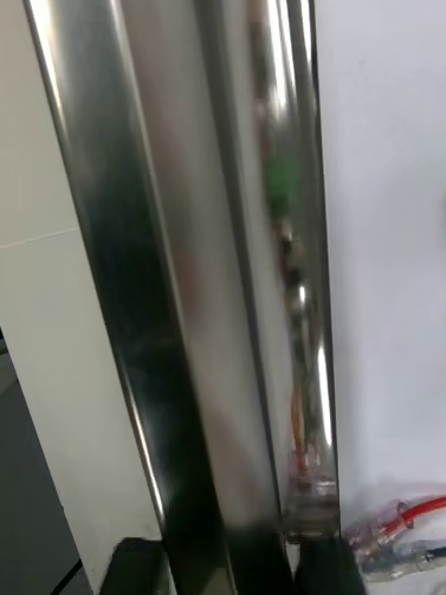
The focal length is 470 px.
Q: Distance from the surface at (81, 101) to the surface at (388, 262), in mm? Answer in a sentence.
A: Going straight from the surface at (388, 262) to the surface at (81, 101) covers 55 mm.
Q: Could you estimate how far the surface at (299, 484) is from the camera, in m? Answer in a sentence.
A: In camera coordinates, the surface at (299, 484) has a depth of 0.095 m.
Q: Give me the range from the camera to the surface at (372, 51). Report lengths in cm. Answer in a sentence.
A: The z-distance from the camera to the surface at (372, 51) is 7.2 cm.
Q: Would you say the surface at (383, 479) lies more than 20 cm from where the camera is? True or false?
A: False
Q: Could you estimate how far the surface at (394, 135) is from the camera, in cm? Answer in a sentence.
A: The surface at (394, 135) lies at roughly 7.5 cm from the camera.
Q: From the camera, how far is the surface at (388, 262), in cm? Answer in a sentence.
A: The distance between the lens and the surface at (388, 262) is 8.1 cm.
